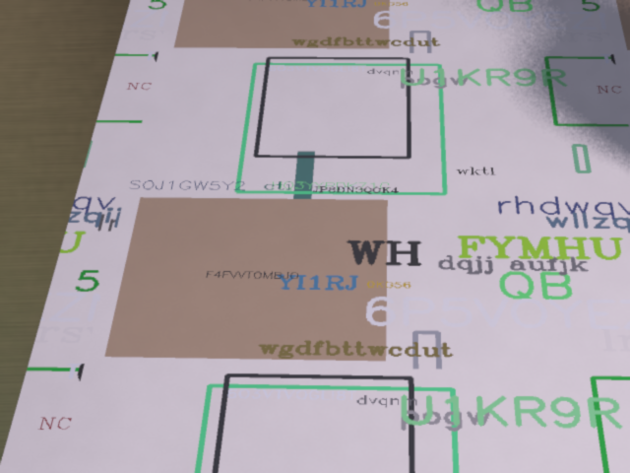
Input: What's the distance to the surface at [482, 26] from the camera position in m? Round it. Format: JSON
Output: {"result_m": 0.60}
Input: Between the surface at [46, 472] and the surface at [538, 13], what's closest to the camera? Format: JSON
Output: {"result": "surface at [46, 472]"}
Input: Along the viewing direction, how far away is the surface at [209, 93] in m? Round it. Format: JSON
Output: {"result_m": 0.57}
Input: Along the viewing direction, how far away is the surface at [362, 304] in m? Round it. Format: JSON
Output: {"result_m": 0.47}
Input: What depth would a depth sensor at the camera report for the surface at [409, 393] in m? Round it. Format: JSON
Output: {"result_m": 0.44}
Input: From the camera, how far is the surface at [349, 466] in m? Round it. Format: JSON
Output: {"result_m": 0.42}
